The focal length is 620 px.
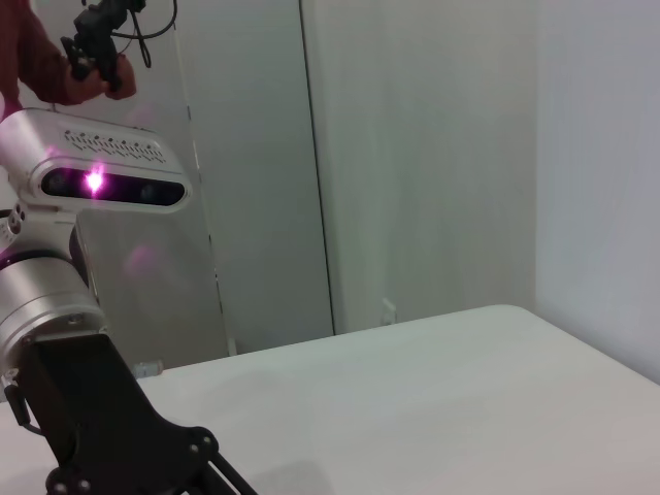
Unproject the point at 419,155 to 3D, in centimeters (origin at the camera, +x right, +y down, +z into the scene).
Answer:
(17.3, -19.8, 131.1)

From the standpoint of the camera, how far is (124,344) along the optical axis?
2100 millimetres

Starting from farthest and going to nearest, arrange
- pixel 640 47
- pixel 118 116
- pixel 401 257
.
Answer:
1. pixel 118 116
2. pixel 401 257
3. pixel 640 47

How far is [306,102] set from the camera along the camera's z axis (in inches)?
79.65

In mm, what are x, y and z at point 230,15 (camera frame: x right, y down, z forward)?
(-322, -707, 1905)

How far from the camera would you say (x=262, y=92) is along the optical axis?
1986 mm

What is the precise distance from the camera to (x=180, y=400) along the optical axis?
0.588 meters

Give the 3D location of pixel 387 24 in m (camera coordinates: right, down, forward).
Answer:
(0.109, -0.489, 1.364)

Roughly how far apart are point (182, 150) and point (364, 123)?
683 millimetres

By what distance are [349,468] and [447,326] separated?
27.9 cm

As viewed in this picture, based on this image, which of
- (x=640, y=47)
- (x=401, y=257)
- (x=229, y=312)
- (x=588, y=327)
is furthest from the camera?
(x=229, y=312)

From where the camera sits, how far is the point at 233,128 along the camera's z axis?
1.999 m

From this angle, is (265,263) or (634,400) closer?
(634,400)

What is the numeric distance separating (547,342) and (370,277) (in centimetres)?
111.4

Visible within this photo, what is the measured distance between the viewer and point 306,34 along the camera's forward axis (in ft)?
6.423

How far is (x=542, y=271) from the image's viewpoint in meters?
0.717

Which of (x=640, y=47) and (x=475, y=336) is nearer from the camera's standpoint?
(x=640, y=47)

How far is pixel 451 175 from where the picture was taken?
118.7 cm

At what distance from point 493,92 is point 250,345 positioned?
145.7 cm

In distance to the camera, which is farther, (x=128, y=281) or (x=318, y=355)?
(x=128, y=281)

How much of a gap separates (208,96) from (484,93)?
114.5cm

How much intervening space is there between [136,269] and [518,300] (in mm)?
1395

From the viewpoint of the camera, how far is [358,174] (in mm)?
1704
